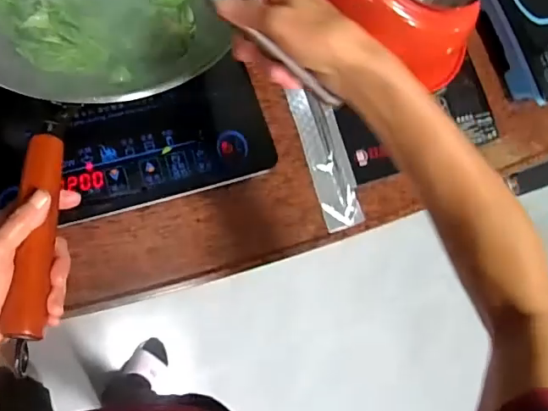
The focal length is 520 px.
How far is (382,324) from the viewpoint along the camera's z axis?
1623 millimetres

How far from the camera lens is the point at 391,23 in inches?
26.67

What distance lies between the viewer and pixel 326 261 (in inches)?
62.79

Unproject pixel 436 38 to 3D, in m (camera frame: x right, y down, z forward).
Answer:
(0.251, -0.233, 0.721)

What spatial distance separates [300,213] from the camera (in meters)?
0.62

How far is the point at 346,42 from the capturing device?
1.047ft

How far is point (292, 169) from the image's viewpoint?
62.5 centimetres

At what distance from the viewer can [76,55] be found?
1.550ft

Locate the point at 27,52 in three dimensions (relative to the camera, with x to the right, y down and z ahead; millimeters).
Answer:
(-235, -148, 446)

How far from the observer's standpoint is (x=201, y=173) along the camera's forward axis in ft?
1.75

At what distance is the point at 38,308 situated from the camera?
31.4cm
